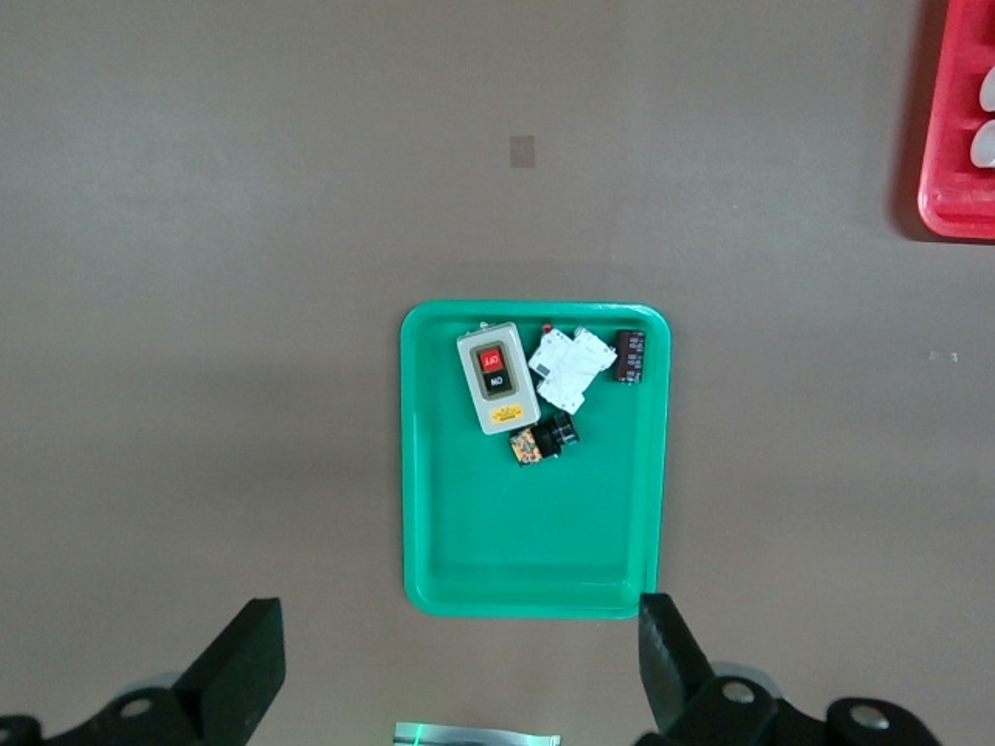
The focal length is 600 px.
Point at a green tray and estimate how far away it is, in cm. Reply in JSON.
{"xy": [429, 536], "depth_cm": 64.7}
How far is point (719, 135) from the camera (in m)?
0.578
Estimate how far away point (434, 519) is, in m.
0.648
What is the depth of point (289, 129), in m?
0.581
